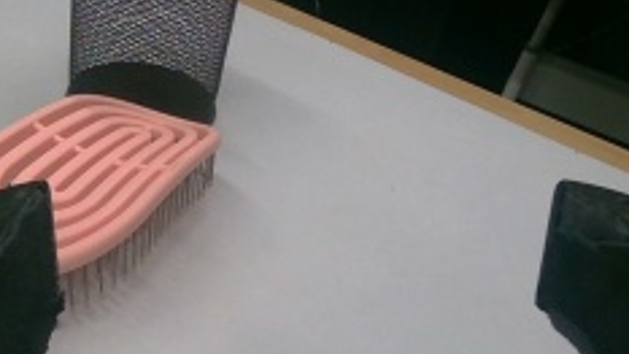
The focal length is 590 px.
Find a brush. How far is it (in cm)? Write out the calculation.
Pixel: (122, 158)
Endpoints: (26, 116), (156, 239)
Apparent size = √((156 - 26)² + (239 - 116)²) = 179 px
Physical size ≈ 7.0 cm
Depth = focal length × physical size / apparent size = 590 × 7.0 / 179 = 23.1 cm
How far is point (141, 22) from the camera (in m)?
0.27
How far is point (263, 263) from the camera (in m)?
0.24
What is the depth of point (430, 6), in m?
1.74
